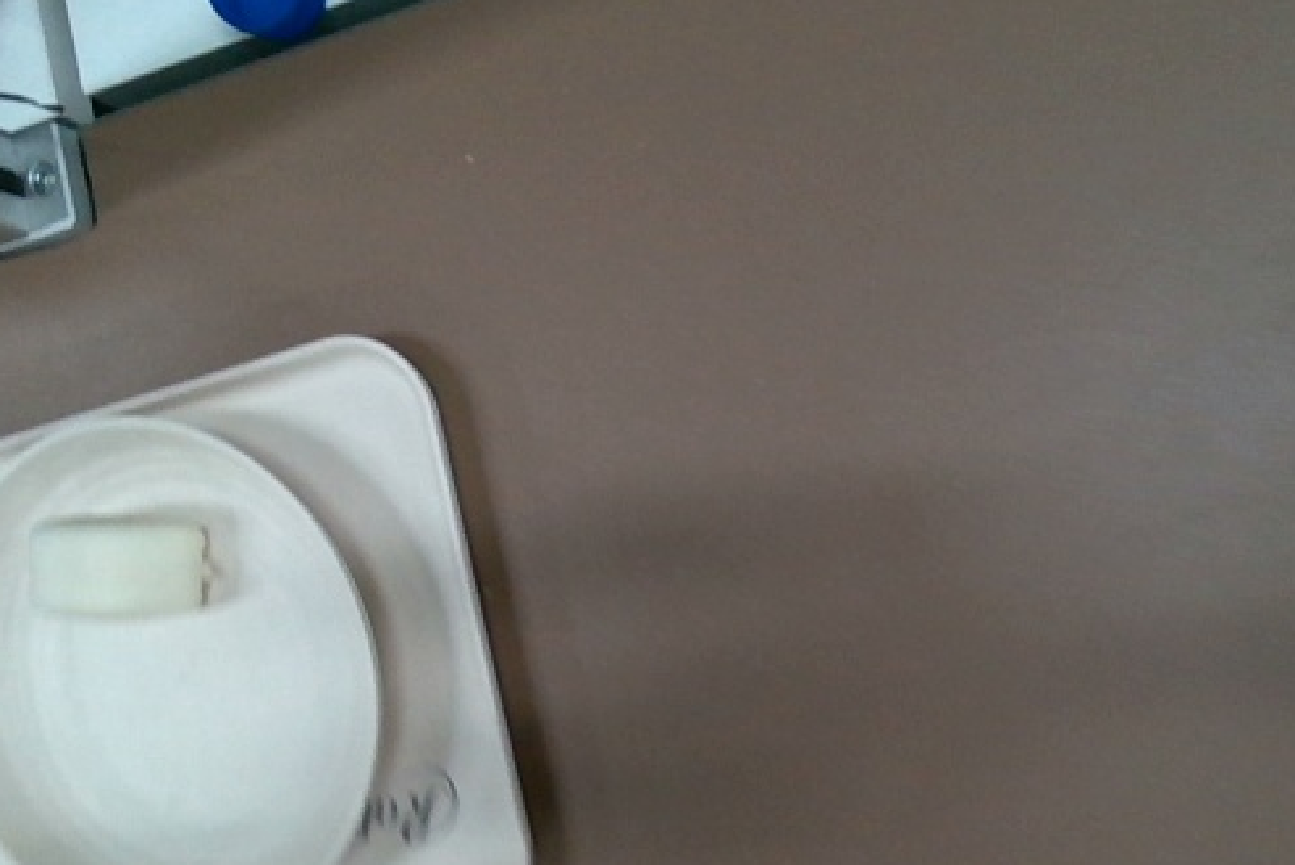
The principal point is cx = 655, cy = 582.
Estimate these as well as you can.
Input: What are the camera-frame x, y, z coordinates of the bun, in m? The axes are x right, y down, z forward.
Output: (-0.198, -0.006, 0.374)
